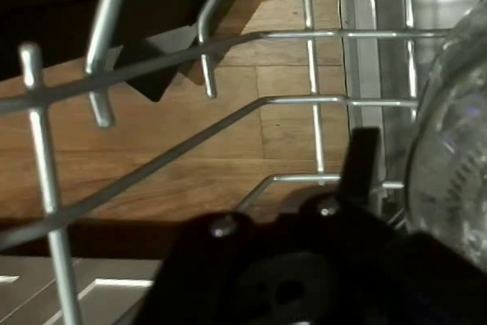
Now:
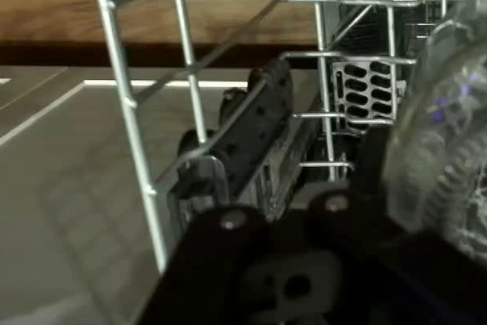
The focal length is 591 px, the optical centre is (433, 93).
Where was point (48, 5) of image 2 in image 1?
[73, 181]
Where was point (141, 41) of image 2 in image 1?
[165, 219]
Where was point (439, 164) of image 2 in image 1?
moved
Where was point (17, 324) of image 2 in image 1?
out of view
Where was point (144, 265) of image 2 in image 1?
out of view
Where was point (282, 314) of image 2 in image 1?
on the gripper
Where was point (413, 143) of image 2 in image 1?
moved
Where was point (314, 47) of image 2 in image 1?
hidden
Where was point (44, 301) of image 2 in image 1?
out of view
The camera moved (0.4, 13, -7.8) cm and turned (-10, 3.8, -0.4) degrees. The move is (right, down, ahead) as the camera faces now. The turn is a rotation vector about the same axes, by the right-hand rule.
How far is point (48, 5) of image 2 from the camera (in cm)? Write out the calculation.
Match in image 1: (73, 181)
Lens distortion: small
Corrected for the turn = (73, 181) rotated by (10, -3.8, 0.4) degrees = (21, 76)
Disparity in y = 76 - 5 = 71 px
Pixels from centre = 76 - 93 = -17 px
Depth = (focal length × move down - pixels from centre × move ahead) / disparity = (591 × 13 - (-17) × (-7.8)) / 71 = (7683 - 132.6) / 71 = 7550.4 / 71 = 106.3 cm
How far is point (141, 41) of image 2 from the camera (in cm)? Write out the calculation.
Match in image 1: (165, 219)
Lens distortion: small
Corrected for the turn = (165, 219) rotated by (10, -3.8, 0.4) degrees = (122, 114)
Disparity in y = 114 - 41 = 73 px
Pixels from centre = 114 - 93 = 21 px
Depth = (focal length × move down - pixels from centre × move ahead) / disparity = (591 × 13 - 21 × (-7.8)) / 73 = (7683 - (-163.8)) / 73 = 7846.8 / 73 = 107.5 cm
